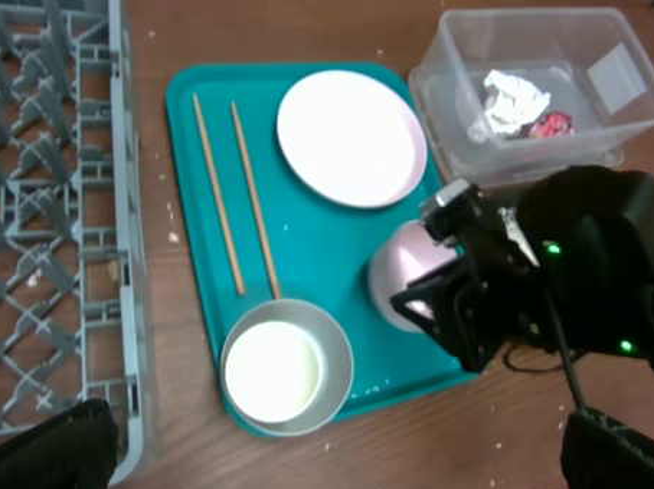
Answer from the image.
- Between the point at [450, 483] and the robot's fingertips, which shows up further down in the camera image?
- In the camera image, the point at [450, 483] appears further down.
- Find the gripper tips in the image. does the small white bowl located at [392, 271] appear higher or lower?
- In the image, the small white bowl located at [392, 271] appears higher than the gripper tips.
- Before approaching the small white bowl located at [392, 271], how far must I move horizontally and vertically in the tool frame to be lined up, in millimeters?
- Aligning the claw with the small white bowl located at [392, 271] in the gripper frame takes 51 millimetres right and 145 millimetres down.
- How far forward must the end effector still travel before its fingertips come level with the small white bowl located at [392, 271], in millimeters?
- 346 millimetres.
